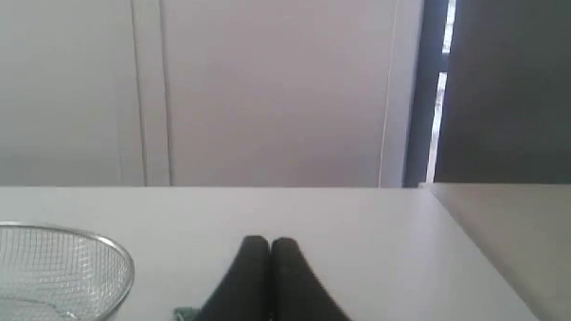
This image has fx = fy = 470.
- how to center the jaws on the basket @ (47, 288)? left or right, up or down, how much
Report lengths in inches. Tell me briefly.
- That's 8.6 inches to the left and 9.0 inches down.
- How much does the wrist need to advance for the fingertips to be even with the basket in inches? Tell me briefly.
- Looks like 11.7 inches.
